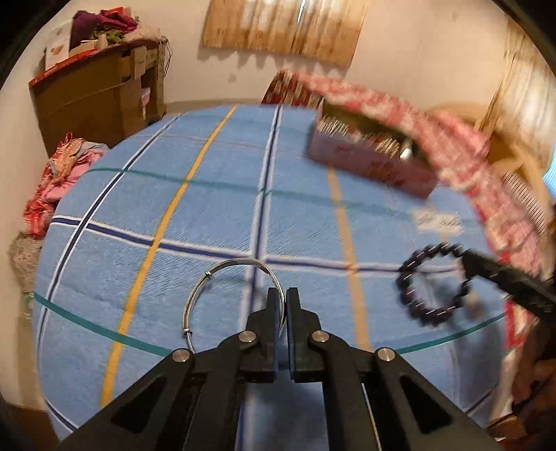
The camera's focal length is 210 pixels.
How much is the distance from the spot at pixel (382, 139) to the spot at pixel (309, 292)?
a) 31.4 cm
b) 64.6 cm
a
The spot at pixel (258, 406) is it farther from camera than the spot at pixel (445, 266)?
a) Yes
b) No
b
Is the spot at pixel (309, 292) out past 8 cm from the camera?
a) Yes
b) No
a
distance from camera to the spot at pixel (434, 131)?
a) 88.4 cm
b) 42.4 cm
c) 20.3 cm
a
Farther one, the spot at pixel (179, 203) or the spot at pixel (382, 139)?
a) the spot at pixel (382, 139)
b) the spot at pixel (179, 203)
a
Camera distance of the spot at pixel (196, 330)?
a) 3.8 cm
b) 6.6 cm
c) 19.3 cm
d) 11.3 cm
d
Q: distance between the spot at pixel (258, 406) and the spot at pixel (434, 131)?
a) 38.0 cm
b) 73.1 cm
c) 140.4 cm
c
